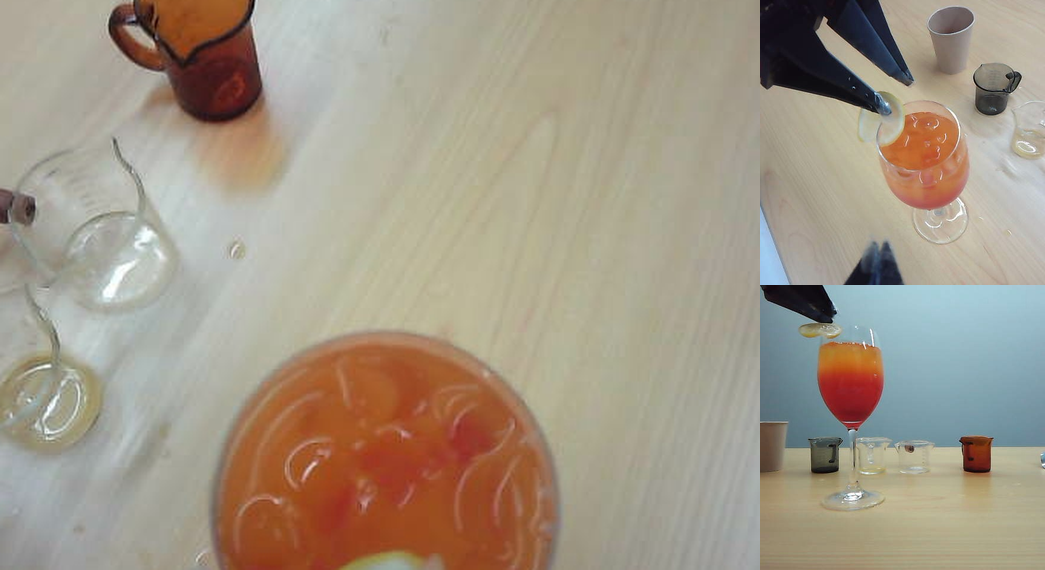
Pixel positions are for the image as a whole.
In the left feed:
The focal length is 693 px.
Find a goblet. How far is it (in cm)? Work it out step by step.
Position in the image: (388, 469)
Endpoints: (220, 490), (554, 493)
Size in the image = √((554 − 220)² + (493 − 490)²) = 334 px
Real size ≈ 6.9 cm
Distance from the camera = focal length × real size ÷ size in the image = 693 × 6.9 ÷ 334 = 14.3 cm
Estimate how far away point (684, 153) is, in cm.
39.2
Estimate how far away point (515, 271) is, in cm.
36.6
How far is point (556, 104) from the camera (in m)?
0.402
